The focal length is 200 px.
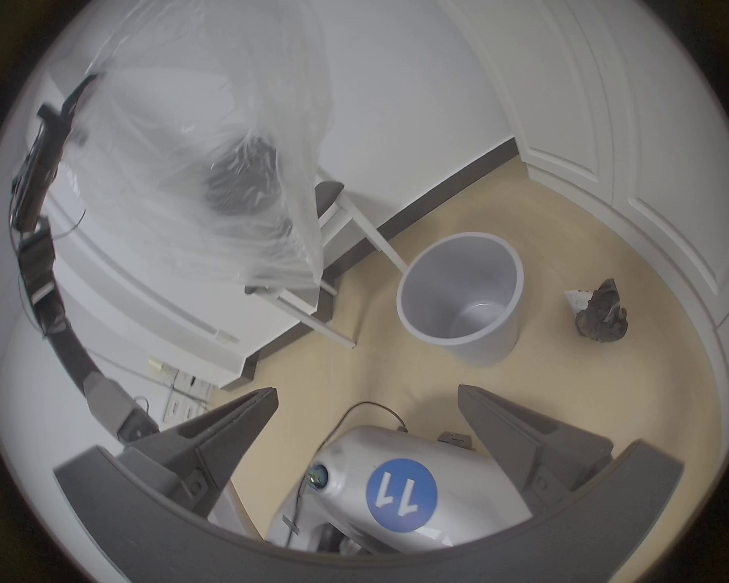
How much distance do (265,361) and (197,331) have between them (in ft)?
1.588

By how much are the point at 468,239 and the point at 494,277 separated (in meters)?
0.109

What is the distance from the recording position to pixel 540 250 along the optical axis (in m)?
0.436

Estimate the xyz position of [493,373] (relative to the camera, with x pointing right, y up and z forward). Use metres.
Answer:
(0.300, -0.187, 0.384)

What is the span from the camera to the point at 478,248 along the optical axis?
0.350 metres

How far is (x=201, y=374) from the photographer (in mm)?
1146

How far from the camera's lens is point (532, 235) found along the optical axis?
0.471 metres

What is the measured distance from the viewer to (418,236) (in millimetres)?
848

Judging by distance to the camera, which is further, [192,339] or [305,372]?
[192,339]

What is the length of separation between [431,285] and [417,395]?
11.63 inches

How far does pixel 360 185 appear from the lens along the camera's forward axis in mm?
783

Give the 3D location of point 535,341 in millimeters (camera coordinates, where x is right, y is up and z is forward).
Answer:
(391, -110, 351)

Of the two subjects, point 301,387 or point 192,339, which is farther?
point 192,339

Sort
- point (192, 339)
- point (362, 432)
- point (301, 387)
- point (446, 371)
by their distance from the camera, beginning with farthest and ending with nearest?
point (192, 339) → point (301, 387) → point (446, 371) → point (362, 432)

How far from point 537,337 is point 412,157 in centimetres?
78.4

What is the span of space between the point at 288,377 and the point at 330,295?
19.17 inches

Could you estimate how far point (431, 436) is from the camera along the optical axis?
1.289 ft

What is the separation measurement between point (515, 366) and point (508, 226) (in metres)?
0.461

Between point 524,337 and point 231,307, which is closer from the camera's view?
point 524,337

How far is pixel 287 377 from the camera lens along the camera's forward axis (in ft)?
3.039

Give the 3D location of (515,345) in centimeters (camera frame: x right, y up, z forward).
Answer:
(35.5, -12.4, 38.0)

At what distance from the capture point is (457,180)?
0.771 m

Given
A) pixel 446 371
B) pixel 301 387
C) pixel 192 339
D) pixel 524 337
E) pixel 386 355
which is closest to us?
pixel 524 337
